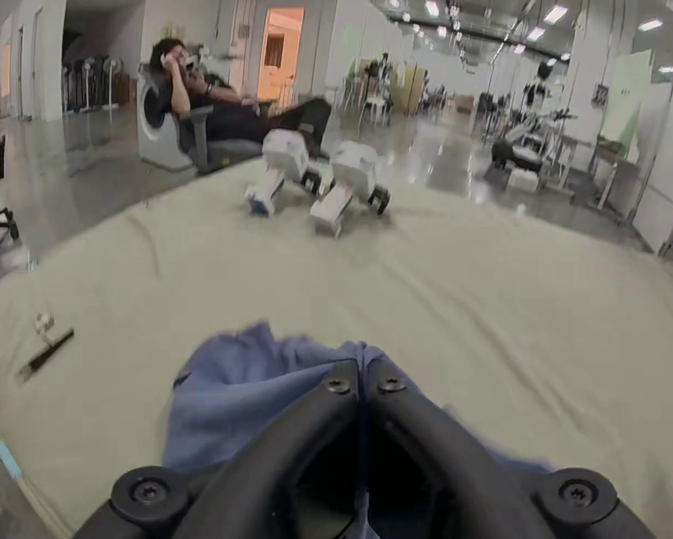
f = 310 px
distance from camera to point [375, 95]: 5.4 metres
distance from camera to point [176, 125]: 1.3 metres
distance from camera to point [356, 129]: 4.5 metres
distance from camera to point [578, 131]: 4.0 metres
distance from camera to point [584, 228]: 2.3 metres
distance from camera to point [427, 55]: 5.8 metres
range to point [344, 31]: 5.3 metres
3D distance between point [344, 31] and point [176, 125]: 6.0 metres
